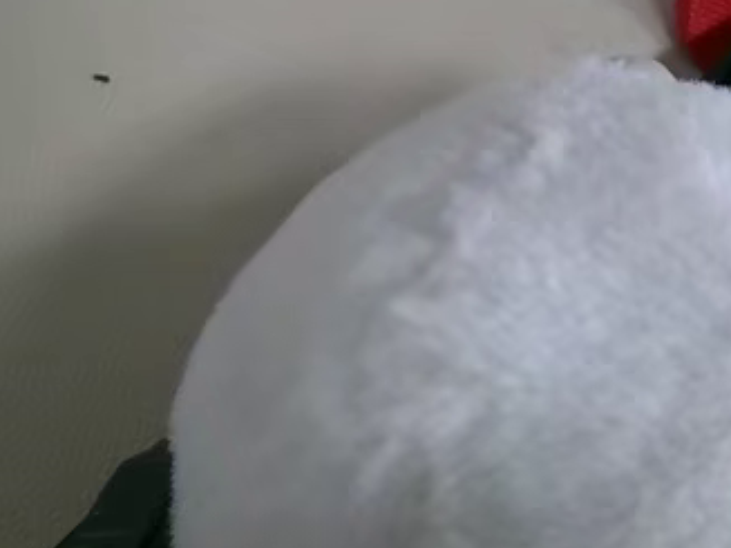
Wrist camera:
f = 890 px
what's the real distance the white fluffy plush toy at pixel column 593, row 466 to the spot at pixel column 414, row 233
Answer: 2.1 centimeters
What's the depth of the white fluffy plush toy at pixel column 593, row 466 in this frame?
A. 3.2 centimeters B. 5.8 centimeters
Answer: B
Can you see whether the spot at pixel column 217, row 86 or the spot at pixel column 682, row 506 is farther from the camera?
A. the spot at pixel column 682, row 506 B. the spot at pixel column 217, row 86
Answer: B
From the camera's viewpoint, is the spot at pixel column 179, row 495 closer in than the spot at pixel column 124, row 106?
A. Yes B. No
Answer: A
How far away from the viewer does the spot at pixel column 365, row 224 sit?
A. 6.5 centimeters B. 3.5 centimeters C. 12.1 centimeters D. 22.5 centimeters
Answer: A
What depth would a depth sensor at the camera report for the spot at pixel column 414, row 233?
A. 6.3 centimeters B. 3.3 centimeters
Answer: A
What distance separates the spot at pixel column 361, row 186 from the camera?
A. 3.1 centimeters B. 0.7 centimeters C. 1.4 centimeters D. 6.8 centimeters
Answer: D
